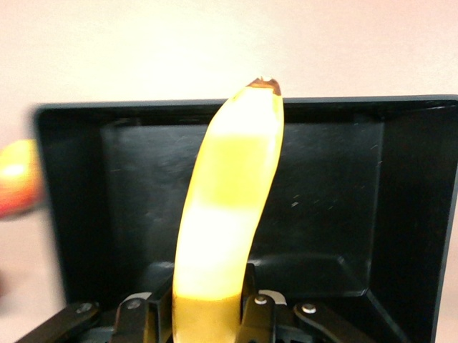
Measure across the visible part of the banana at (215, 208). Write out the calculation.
Real size ~ 3.1 cm
Endpoints: (186, 201), (259, 219)
Apparent size = sqrt((259 - 186)**2 + (219 - 201)**2) = 75 px
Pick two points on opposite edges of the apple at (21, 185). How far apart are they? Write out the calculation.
Real size ~ 7.2 cm
Endpoints: (21, 140), (21, 211)
Apparent size = 211 - 140 = 71 px
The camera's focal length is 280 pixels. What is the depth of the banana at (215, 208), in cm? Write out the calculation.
Depth = focal length * real size / apparent size = 280 * 3.1 / 75 = 11.6 cm
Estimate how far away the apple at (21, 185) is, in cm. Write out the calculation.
Depth = focal length * real size / apparent size = 280 * 7.2 / 71 = 28.4 cm
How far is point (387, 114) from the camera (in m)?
0.281
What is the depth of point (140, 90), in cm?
29.0
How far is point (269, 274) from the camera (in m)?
0.331
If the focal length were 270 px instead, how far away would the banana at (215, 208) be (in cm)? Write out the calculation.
Depth = focal length * real size / apparent size = 270 * 3.1 / 75 = 11.2 cm
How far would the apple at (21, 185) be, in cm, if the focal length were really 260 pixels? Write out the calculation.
Depth = focal length * real size / apparent size = 260 * 7.2 / 71 = 26.4 cm
